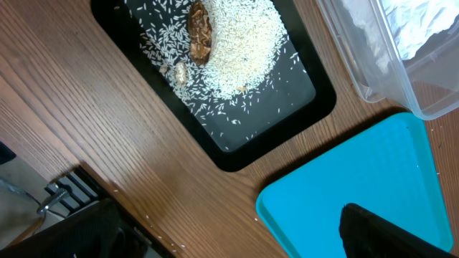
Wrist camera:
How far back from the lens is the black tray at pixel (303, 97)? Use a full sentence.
Looking through the camera, the black tray at pixel (303, 97) is about 13.3 inches away.
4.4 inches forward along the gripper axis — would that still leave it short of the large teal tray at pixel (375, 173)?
Yes.
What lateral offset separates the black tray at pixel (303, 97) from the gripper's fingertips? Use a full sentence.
The side offset from the fingertips to the black tray at pixel (303, 97) works out to 4.2 inches right.
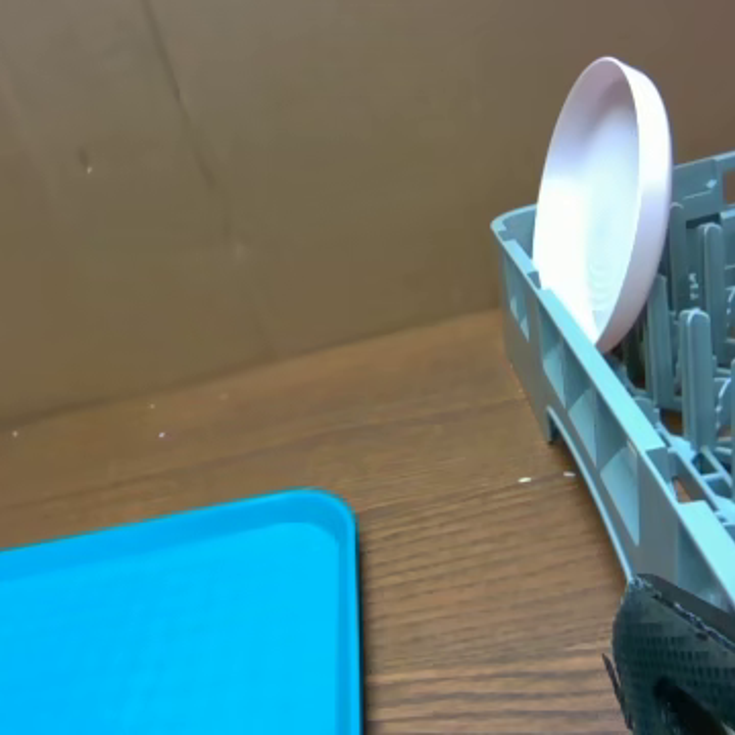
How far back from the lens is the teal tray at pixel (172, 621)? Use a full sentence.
Looking through the camera, the teal tray at pixel (172, 621) is about 14.6 inches away.
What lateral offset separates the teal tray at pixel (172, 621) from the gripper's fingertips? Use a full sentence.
The side offset from the fingertips to the teal tray at pixel (172, 621) works out to 2.8 inches left.
